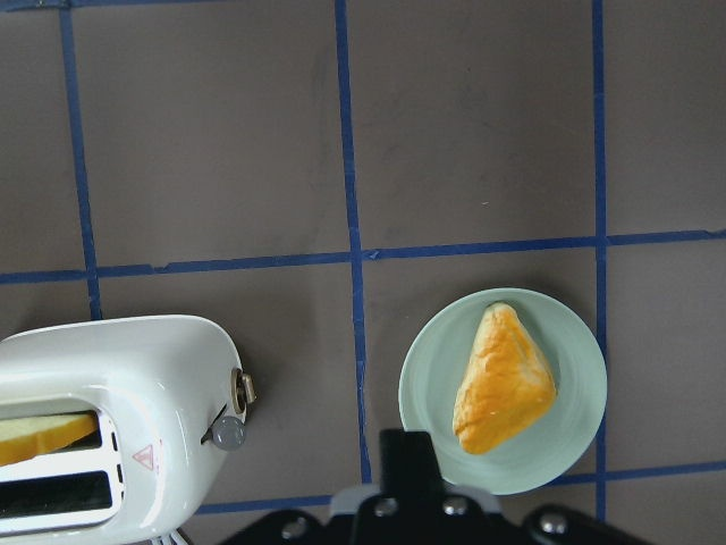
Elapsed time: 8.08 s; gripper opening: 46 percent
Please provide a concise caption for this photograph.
Pastry on a plate beside a white toaster

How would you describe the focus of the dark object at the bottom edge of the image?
The dark object at the bottom edge appears blurred and out of focus.

Tell me the distance between the spot at pixel (224, 453) and the knob at (229, 432). In cm, please.
4.9 cm

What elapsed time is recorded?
8.08 s

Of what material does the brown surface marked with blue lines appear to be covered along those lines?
The blue lines appear to be made of adhesive tape.

